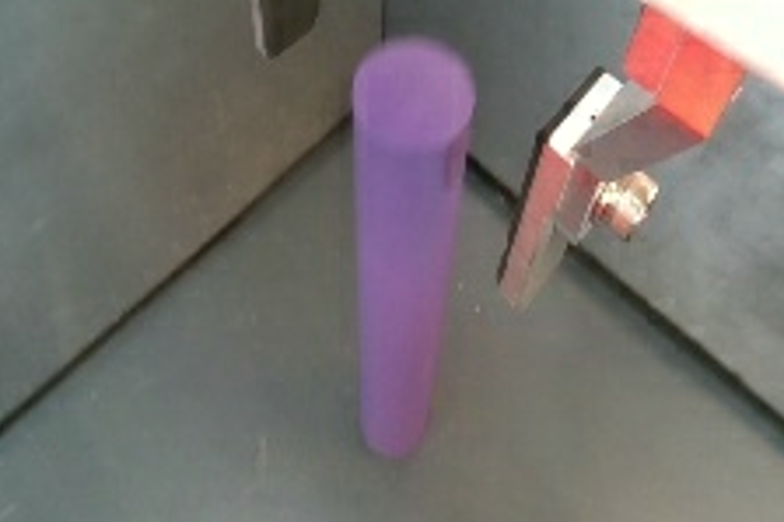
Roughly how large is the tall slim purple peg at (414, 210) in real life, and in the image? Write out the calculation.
Actual size ~ 14.6 cm
Edges: (414, 40), (414, 450)
Apparent size = 450 - 40 = 410 px
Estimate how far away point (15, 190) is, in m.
0.255
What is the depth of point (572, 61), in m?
0.297
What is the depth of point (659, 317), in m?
0.288
